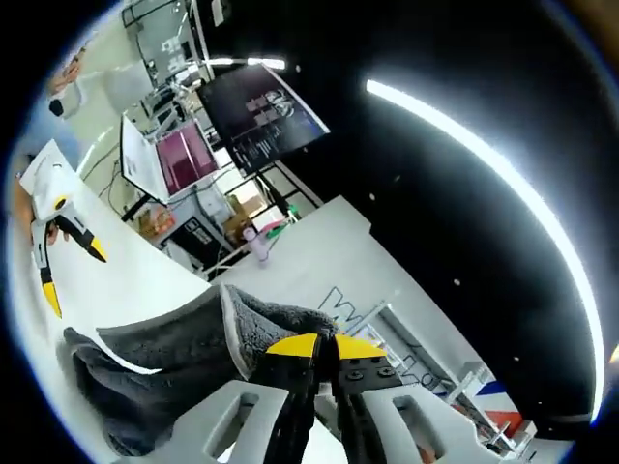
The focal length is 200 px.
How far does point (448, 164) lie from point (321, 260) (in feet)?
6.871

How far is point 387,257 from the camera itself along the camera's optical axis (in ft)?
9.875

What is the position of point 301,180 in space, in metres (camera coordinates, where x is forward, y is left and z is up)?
(4.464, 0.465, 1.400)

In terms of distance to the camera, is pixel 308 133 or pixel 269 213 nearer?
pixel 308 133

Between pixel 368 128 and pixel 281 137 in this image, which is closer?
pixel 281 137

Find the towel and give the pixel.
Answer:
(184,362)

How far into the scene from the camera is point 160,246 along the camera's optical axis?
183.7cm

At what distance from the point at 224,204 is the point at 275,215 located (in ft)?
6.304

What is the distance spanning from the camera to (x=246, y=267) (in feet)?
9.353

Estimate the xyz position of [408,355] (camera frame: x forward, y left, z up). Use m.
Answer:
(2.321, -1.186, -1.548)

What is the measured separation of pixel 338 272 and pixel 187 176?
2.502 metres

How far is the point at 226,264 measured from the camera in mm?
2761

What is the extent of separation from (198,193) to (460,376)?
162.04 inches

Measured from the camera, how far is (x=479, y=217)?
166.2cm

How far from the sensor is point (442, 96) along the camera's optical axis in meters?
1.289

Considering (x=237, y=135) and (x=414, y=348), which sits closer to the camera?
(x=237, y=135)

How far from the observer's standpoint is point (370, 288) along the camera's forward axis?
280.8 centimetres

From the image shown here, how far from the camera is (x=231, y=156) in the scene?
607mm
